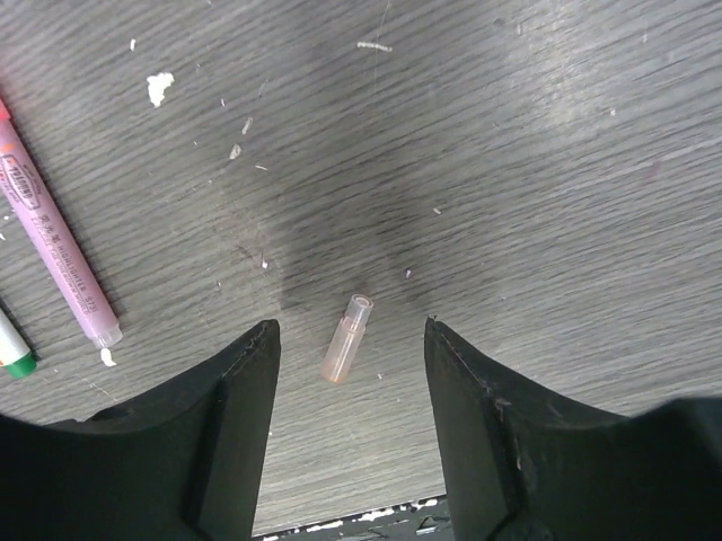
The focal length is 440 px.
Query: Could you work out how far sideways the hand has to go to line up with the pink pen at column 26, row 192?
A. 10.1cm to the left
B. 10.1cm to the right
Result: A. 10.1cm to the left
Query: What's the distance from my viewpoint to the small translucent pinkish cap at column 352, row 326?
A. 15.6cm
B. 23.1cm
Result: A. 15.6cm
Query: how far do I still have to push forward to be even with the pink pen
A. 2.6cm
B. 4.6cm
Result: A. 2.6cm
